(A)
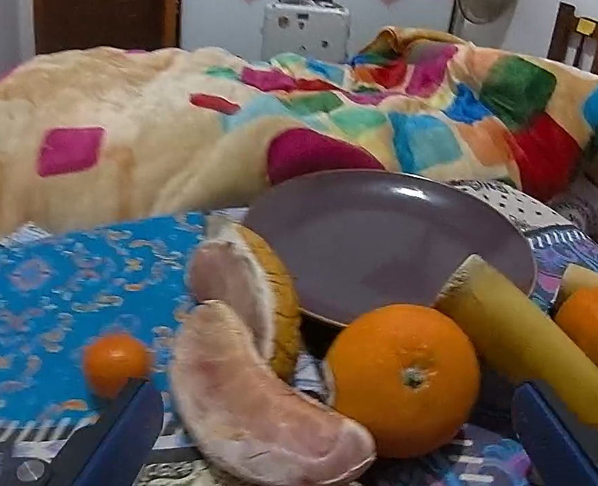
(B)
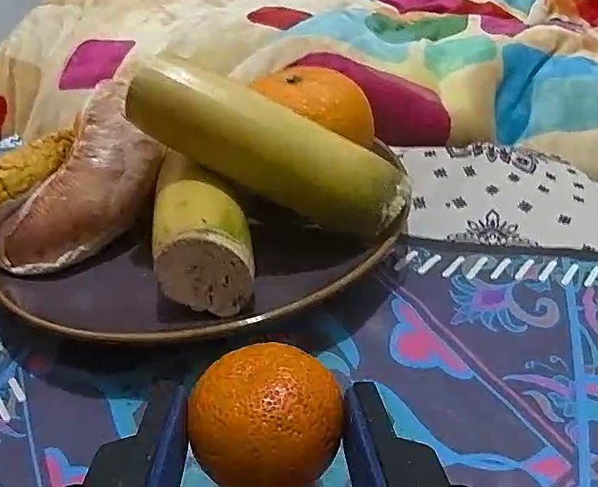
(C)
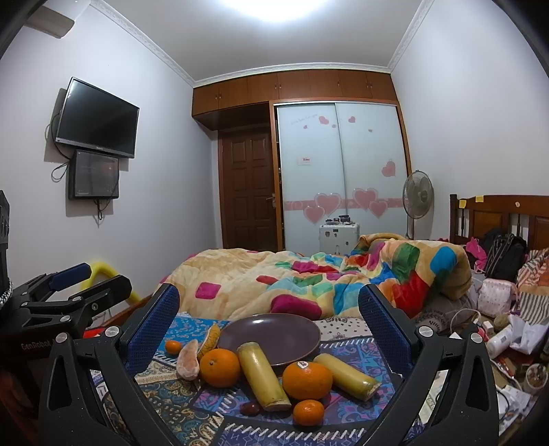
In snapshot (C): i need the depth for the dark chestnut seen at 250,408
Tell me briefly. 19.1 cm from the camera.
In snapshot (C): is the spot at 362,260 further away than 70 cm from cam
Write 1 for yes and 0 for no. 1
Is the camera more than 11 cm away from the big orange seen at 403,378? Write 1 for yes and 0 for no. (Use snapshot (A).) 1
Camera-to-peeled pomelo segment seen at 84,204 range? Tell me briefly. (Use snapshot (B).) It's about 21.8 cm away.
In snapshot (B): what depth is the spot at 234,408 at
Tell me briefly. It's 10.8 cm away.
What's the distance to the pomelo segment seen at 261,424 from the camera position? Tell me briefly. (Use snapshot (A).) It's about 14.5 cm away.
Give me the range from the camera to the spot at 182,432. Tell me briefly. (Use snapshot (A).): Roughly 16.7 cm from the viewpoint.
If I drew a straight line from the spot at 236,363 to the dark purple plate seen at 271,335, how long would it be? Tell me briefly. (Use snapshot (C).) The distance is about 15.4 cm.
